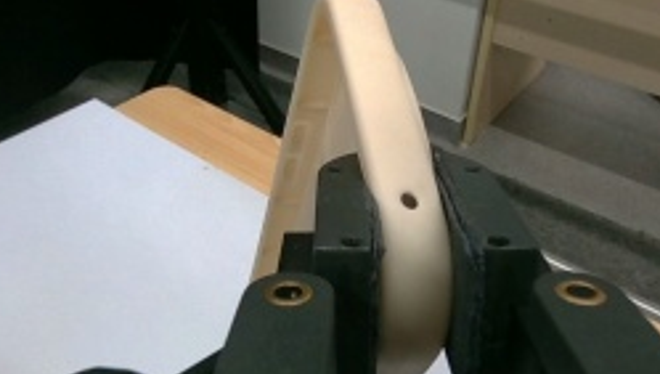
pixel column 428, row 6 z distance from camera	150.0 cm.
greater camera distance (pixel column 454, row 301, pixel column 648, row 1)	Pixel column 648, row 1.
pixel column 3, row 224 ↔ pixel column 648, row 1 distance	124.5 cm.
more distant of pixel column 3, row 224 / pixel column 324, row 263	Pixel column 3, row 224.
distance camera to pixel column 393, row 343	8.6 cm.
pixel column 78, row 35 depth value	146.8 cm.
